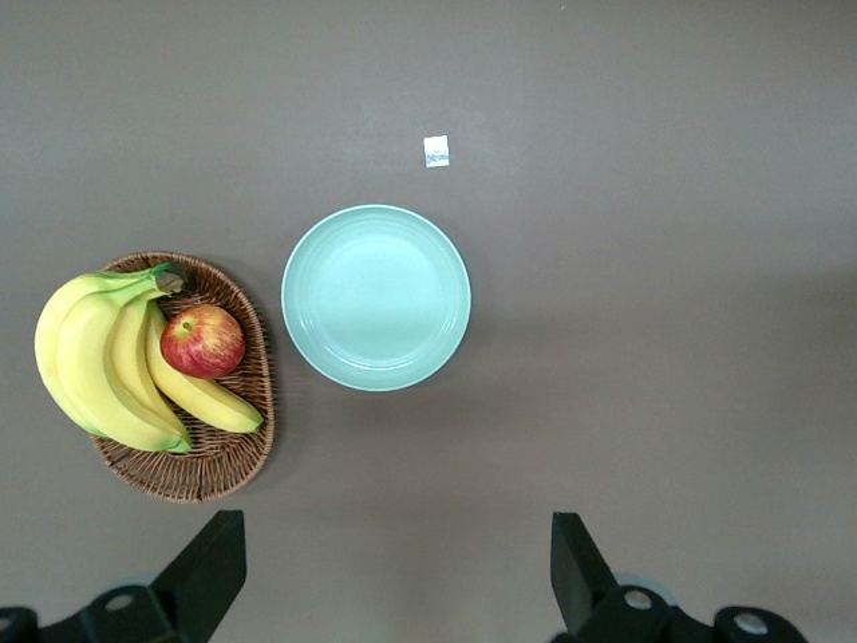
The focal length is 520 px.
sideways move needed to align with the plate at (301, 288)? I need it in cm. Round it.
13 cm left.
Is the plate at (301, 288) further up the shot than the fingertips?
Yes.
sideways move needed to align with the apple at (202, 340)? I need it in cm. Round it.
21 cm left.
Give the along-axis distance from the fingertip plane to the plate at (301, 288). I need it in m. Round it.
0.40 m.
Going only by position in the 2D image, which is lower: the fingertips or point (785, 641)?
Point (785, 641).
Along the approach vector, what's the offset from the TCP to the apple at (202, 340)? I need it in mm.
339 mm.
